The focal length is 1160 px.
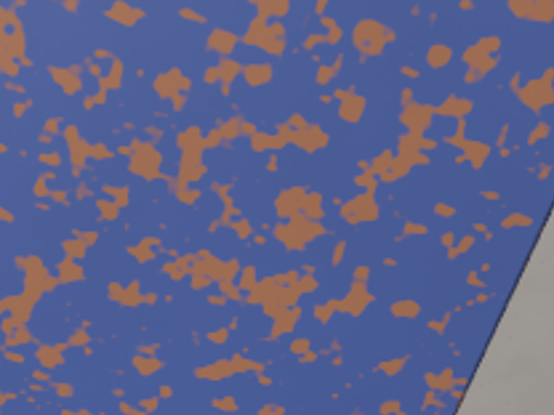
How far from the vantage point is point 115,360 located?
31.5cm

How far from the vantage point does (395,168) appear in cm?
27.7

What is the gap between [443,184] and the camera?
0.28 m

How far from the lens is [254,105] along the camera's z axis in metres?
0.27
